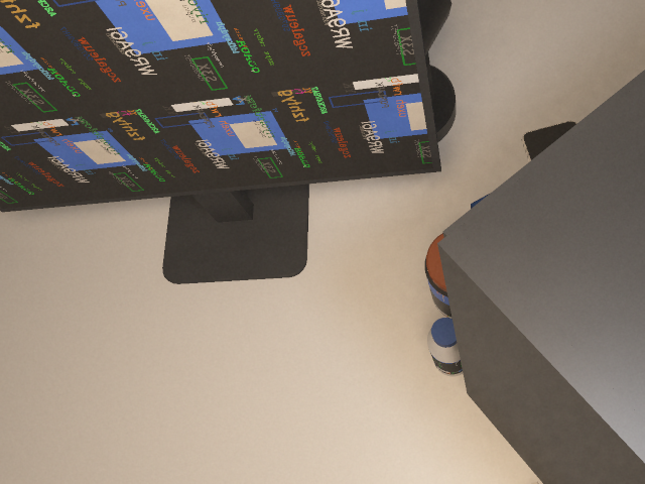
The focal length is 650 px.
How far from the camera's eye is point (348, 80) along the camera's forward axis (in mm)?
619

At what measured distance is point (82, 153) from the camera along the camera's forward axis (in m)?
0.761

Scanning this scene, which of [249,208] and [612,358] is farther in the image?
[249,208]

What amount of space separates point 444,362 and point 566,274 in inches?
16.94

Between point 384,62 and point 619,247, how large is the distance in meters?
0.330

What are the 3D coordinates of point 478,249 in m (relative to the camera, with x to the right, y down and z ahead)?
(0.081, 0.004, 0.340)

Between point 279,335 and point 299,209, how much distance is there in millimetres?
185

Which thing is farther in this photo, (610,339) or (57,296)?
(57,296)

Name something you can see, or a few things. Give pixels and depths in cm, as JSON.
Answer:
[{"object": "bottle", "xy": [444, 347], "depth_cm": 70.0}, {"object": "monitor", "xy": [211, 115], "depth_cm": 68.0}]

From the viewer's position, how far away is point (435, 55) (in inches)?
39.21

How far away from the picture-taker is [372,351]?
848 millimetres

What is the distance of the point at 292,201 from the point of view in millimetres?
948

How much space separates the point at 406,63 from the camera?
593 millimetres

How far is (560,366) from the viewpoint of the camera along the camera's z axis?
0.308m

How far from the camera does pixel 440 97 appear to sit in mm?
926

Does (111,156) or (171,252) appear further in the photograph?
(171,252)

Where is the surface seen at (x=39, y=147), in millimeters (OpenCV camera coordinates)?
(-326, -109, 749)

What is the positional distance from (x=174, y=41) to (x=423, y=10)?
1.058 ft
